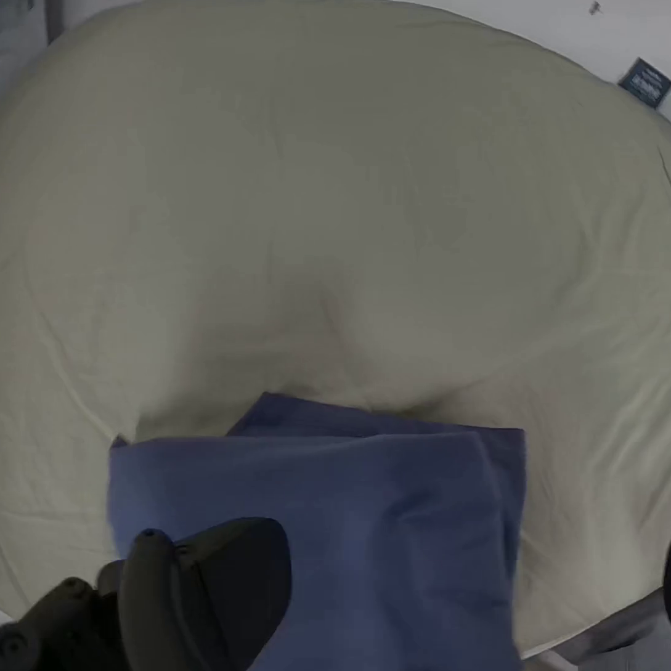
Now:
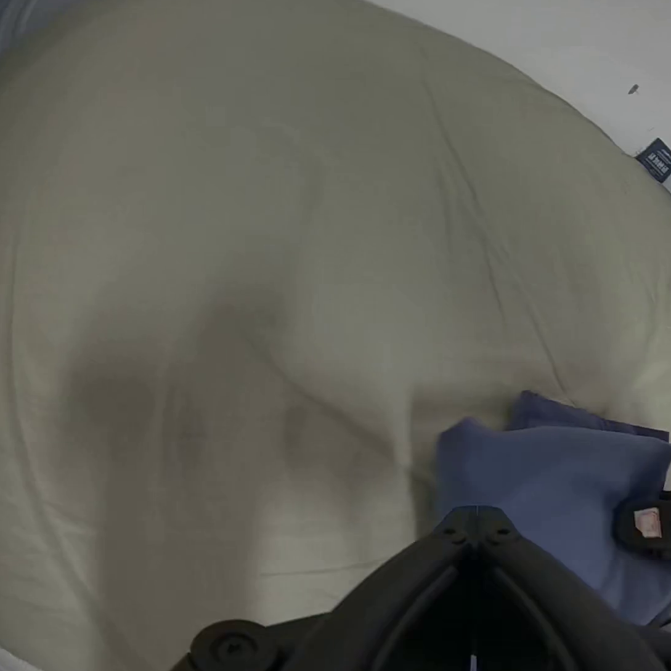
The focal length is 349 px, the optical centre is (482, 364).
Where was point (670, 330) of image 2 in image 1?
[618, 275]
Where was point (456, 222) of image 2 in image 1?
[247, 210]
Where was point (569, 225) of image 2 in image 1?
[440, 167]
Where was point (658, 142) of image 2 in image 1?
[640, 62]
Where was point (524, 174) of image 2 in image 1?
[383, 123]
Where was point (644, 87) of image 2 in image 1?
[604, 3]
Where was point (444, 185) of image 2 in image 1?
[249, 171]
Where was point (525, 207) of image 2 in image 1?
[363, 162]
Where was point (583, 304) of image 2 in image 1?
[429, 263]
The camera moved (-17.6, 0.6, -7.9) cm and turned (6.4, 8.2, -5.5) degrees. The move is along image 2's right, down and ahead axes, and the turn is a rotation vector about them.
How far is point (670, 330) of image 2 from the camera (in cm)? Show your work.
Same point in image 1: (618, 275)
Lens distortion: too large to triangulate
Depth ≈ 47.7 cm
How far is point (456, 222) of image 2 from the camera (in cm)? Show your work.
Same point in image 1: (247, 210)
Lens distortion: too large to triangulate
Depth ≈ 27.6 cm
